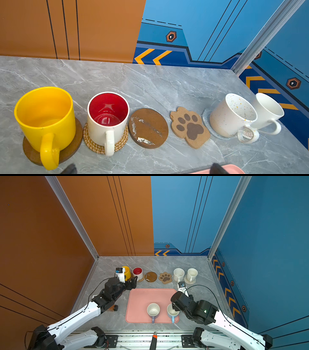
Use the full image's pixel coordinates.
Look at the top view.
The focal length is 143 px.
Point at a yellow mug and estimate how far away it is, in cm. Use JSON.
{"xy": [45, 115], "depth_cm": 28.8}
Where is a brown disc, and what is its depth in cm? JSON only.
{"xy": [71, 146], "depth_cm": 29.7}
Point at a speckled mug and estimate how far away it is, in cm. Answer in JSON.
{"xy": [231, 115], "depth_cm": 37.0}
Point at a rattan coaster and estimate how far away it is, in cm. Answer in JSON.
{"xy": [90, 142], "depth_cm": 31.8}
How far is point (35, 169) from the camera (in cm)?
26.6
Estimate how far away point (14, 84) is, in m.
0.371
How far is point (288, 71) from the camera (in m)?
0.598
